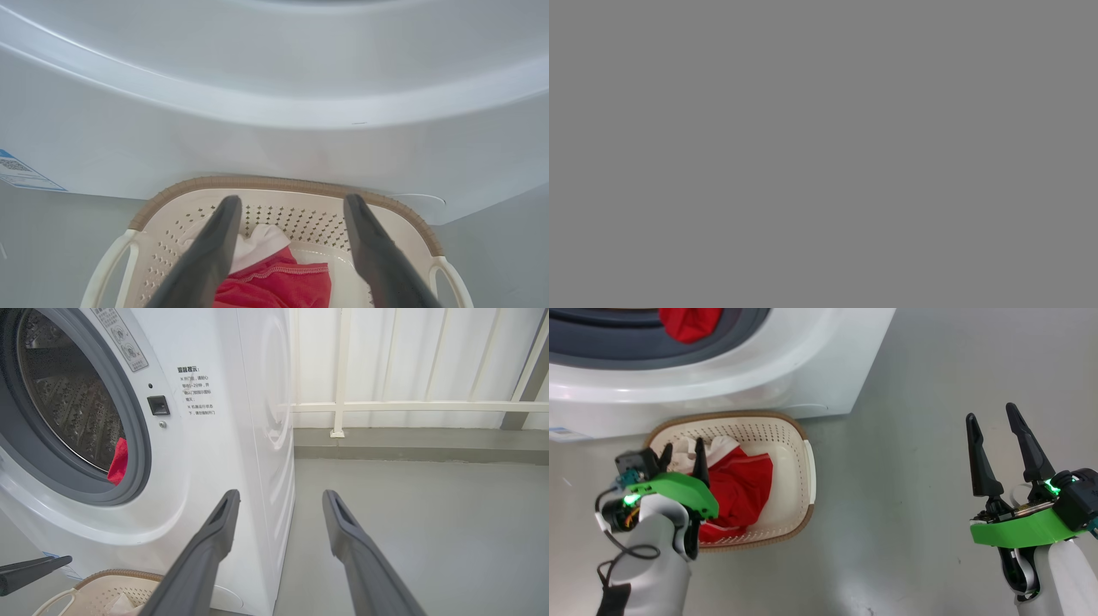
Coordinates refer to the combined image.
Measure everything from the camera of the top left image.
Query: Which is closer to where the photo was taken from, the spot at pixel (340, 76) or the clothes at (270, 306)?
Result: spot at pixel (340, 76)
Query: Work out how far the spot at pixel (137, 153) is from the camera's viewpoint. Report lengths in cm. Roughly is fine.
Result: 24
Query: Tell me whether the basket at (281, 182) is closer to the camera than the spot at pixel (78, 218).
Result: yes
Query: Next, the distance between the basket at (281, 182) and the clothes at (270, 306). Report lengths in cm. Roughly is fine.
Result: 13
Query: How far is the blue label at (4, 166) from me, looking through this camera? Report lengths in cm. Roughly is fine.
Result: 29
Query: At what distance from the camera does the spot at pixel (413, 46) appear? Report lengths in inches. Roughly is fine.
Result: 6
